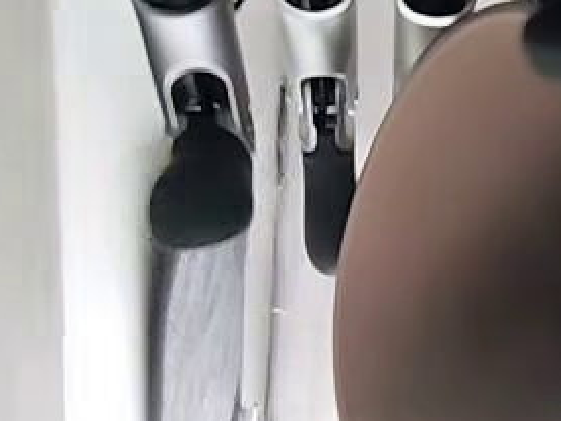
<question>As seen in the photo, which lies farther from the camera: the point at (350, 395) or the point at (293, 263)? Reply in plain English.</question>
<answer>The farther one is the point at (293, 263).</answer>
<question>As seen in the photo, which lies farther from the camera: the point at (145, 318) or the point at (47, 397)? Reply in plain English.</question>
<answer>The farther one is the point at (145, 318).</answer>
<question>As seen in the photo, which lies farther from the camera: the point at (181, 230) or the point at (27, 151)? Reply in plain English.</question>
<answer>The farther one is the point at (27, 151).</answer>
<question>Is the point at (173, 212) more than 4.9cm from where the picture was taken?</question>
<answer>yes</answer>
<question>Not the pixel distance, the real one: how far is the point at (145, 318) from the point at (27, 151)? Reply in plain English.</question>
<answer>roughly 10.9cm</answer>
